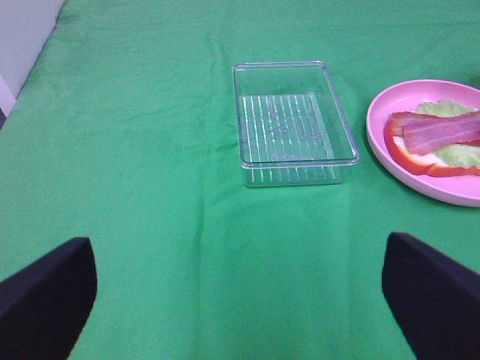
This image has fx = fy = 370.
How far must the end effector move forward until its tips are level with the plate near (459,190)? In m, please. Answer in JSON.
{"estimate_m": 0.291}

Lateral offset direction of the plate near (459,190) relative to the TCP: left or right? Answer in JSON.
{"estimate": "right"}

